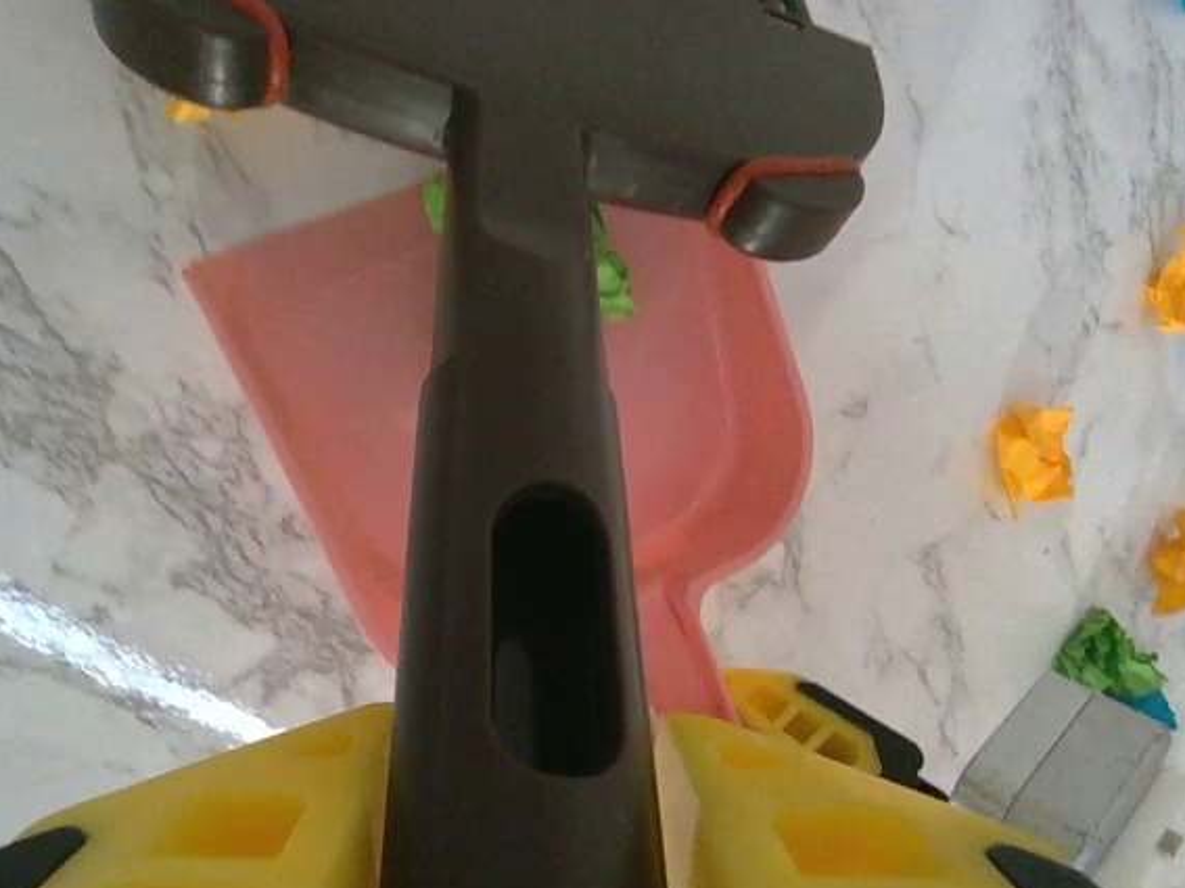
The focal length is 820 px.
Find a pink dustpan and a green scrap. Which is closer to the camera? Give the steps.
Pink dustpan: pixel (316, 308), depth ≈ 19.9 cm
Green scrap: pixel (1102, 659), depth ≈ 39.8 cm
Depths: 19.9 < 39.8
Closer: pink dustpan
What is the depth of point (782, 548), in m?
0.30
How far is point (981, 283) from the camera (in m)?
0.30
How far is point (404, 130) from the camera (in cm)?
11.7
